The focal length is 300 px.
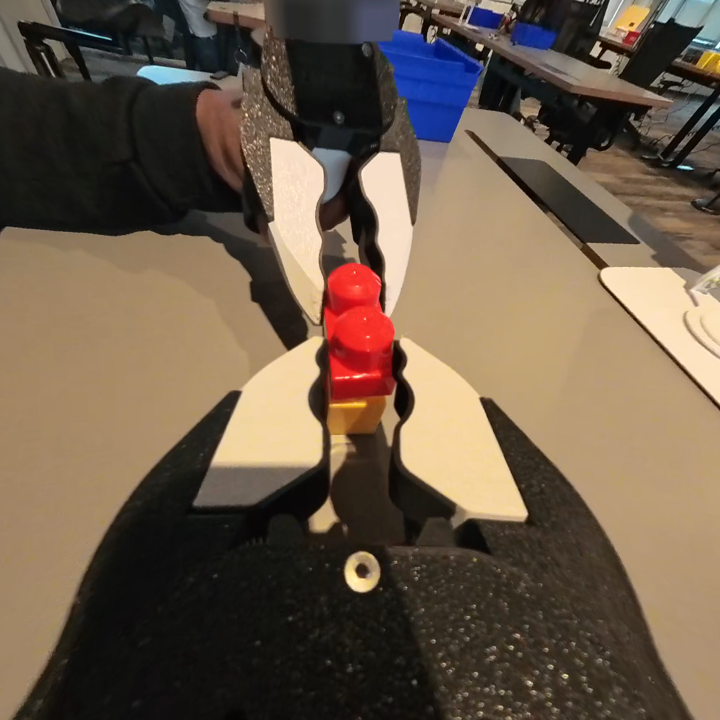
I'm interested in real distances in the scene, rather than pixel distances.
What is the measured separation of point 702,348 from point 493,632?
0.39 m

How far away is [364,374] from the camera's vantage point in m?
0.14

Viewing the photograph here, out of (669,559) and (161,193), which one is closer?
(669,559)

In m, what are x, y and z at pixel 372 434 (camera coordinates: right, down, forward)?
(0.008, 0.047, 0.192)

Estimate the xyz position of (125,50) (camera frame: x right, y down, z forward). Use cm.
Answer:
(-33.4, -44.1, 43.0)

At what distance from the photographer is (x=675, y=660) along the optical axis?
5.72 inches

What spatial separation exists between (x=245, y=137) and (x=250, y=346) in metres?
0.12

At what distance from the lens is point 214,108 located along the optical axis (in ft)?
0.64

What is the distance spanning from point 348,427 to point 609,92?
2.58 m

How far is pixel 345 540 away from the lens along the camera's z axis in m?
0.15

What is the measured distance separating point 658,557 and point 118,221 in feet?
1.50

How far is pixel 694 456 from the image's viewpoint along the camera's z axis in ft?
0.71

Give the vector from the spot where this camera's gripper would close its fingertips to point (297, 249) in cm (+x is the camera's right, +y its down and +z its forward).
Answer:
(-3.1, -4.5, 1.0)

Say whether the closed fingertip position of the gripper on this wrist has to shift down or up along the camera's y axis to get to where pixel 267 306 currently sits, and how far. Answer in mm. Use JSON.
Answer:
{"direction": "up", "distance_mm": 33}

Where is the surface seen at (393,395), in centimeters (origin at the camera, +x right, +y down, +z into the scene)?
(2.3, 2.5, 21.1)

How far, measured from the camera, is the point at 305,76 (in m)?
0.15

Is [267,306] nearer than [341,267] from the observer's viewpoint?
No

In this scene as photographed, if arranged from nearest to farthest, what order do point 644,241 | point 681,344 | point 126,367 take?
point 126,367
point 681,344
point 644,241

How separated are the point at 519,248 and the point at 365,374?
31.8 centimetres

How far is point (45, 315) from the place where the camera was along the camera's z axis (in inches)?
8.19

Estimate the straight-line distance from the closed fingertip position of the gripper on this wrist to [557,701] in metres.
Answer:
0.12

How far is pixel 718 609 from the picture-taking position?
0.16 meters

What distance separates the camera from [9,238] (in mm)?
246

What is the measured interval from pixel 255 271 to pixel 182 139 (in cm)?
10.1

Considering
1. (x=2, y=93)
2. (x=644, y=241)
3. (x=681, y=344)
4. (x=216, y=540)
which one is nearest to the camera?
(x=216, y=540)

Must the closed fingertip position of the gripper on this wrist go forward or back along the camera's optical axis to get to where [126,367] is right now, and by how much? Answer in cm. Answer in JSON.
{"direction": "forward", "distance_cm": 5.1}

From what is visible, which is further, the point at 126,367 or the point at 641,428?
the point at 641,428
